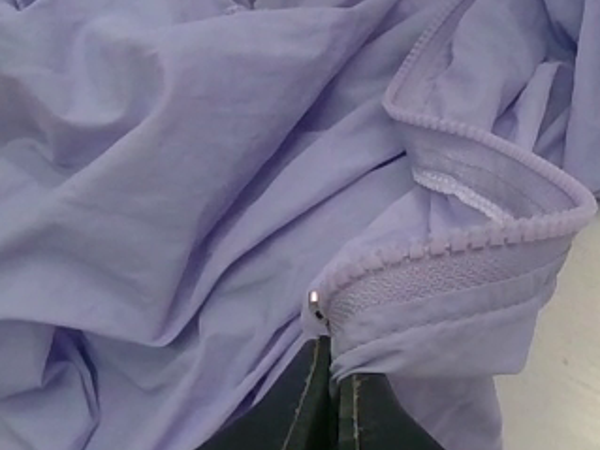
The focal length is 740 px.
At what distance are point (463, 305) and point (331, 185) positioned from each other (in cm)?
14.5

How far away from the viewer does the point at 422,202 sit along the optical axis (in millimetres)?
247

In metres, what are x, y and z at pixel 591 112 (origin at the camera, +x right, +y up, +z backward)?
(0.103, 0.040, -0.255)

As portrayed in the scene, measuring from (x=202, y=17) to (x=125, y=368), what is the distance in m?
0.137

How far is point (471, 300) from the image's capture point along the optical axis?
0.416ft

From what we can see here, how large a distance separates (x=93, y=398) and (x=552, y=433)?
171mm

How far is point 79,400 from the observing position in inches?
11.15

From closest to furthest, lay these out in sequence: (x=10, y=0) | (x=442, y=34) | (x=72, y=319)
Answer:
(x=72, y=319) < (x=442, y=34) < (x=10, y=0)

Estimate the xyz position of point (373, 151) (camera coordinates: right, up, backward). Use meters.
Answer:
(0.027, 0.027, -0.271)

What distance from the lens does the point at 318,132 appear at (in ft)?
0.938

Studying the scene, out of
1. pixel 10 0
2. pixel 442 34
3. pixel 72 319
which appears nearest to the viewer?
pixel 72 319

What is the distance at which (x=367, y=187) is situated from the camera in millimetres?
267

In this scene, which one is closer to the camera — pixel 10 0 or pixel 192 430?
pixel 192 430

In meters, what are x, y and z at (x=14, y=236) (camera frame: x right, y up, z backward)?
(-0.095, -0.004, -0.257)

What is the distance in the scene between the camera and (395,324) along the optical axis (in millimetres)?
124

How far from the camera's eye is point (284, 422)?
0.326 ft

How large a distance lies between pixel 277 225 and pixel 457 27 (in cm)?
10.5

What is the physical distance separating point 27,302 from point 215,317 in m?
0.063

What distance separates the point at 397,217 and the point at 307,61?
6.8 cm

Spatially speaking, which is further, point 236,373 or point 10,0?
point 10,0

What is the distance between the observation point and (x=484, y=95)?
0.262m

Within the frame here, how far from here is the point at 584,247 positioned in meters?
0.274
